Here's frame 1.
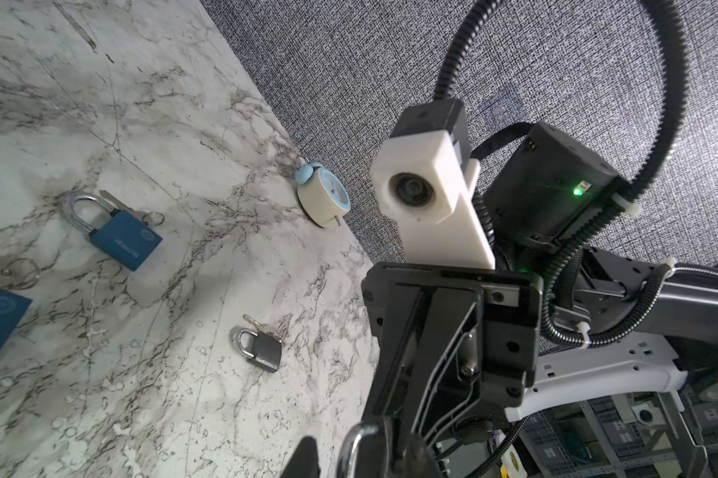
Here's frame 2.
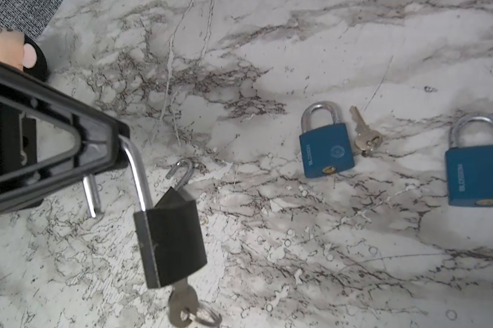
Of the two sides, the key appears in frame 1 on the left.
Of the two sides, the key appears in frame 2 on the right.
